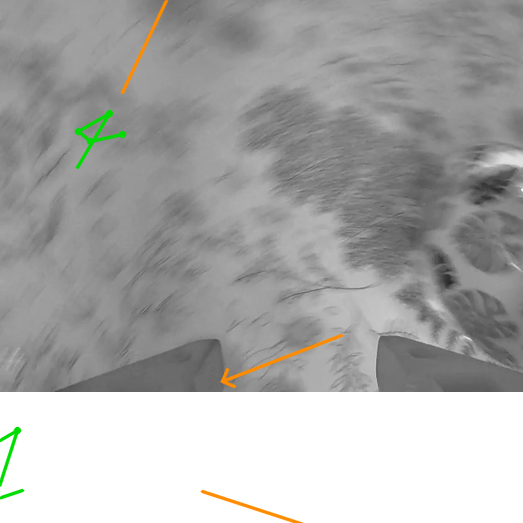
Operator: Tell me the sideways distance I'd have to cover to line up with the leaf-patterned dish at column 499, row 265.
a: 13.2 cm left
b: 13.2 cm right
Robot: b
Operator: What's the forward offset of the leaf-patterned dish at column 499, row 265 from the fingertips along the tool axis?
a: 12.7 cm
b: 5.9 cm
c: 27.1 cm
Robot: a
